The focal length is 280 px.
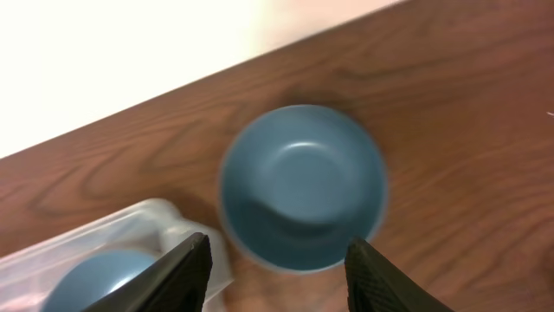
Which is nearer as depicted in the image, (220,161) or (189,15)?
(189,15)

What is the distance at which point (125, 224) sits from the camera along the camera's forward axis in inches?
9.93

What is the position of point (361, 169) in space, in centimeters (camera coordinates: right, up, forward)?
(10.2, -1.7, 32.9)

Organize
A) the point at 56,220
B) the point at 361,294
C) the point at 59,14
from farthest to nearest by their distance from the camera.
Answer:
the point at 56,220
the point at 59,14
the point at 361,294

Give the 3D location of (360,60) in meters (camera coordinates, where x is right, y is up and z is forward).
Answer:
(0.114, 0.125, 0.371)

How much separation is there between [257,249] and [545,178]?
0.307 m

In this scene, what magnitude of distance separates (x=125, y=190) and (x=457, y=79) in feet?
1.513

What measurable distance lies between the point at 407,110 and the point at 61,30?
1.308 feet

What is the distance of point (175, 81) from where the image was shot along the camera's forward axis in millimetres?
416

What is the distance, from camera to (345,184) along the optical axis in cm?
33.2

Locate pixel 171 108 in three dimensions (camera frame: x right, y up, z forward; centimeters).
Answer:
(-15.4, 6.9, 42.2)

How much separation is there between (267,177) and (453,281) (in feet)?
0.743

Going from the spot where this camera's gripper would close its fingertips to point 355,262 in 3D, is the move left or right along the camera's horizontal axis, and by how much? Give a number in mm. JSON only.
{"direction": "right", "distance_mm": 24}

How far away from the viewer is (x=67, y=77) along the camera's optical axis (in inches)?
14.03

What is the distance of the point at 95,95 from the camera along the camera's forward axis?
39.9 centimetres

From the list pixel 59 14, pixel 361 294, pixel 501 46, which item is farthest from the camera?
pixel 501 46

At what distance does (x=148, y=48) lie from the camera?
0.347 m

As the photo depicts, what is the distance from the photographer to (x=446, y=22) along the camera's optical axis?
14.10 inches

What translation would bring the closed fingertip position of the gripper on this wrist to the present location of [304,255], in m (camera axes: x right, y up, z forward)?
(0.033, -0.076, 0.215)

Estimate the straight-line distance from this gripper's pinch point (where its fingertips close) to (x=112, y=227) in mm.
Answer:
218

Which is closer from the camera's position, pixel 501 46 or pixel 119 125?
pixel 501 46

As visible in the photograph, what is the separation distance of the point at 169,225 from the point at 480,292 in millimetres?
302

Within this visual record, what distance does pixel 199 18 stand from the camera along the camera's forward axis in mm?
327

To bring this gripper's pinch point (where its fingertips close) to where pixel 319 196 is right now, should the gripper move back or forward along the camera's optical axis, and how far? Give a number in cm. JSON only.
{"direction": "forward", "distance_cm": 24.0}

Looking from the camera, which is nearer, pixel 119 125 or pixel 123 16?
pixel 123 16

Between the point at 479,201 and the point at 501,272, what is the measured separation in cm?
7.0

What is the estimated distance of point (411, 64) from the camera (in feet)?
1.159
